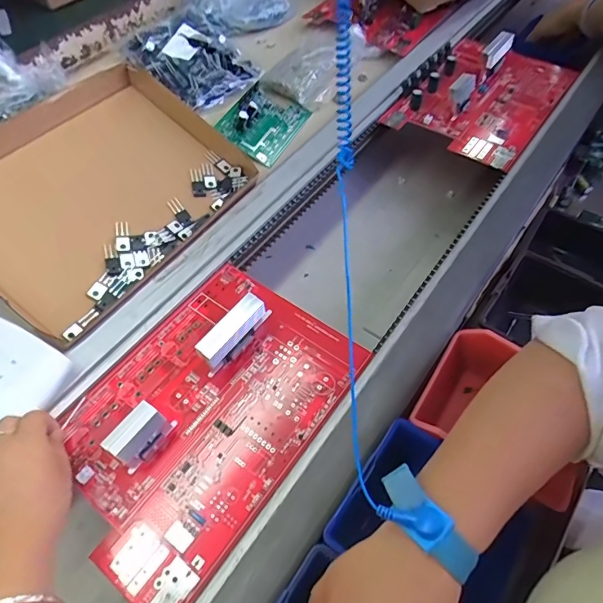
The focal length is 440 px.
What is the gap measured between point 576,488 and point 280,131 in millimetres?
553

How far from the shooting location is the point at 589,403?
0.956ft

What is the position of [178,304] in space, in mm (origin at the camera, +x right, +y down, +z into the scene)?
(-135, 3, 480)

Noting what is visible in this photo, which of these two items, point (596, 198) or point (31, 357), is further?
point (596, 198)

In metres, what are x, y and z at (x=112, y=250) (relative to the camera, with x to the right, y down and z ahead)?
(-0.215, -0.058, 0.500)

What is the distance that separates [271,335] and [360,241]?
245 millimetres

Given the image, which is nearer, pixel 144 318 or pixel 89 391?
pixel 89 391

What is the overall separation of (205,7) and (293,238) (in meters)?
0.462

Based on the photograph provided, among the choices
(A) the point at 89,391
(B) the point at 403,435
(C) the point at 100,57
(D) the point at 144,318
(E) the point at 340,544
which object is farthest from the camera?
(C) the point at 100,57

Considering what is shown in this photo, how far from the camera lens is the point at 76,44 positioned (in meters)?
0.703

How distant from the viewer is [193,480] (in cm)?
37.6

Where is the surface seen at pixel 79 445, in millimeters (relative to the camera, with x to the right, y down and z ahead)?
(-200, 130, 396)

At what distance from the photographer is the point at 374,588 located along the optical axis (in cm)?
28.6

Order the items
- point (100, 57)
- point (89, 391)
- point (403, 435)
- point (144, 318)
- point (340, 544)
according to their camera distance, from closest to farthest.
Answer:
point (340, 544)
point (403, 435)
point (89, 391)
point (144, 318)
point (100, 57)

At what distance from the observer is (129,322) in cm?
45.9

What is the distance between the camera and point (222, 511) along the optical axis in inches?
14.25

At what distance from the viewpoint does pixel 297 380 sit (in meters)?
0.424

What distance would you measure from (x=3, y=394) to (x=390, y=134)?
1.924 feet

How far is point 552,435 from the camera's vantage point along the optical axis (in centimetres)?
30.3

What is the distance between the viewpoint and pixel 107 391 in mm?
425

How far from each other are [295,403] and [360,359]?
3.12 inches

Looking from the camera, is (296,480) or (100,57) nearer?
(296,480)

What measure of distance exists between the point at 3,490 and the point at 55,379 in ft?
0.378
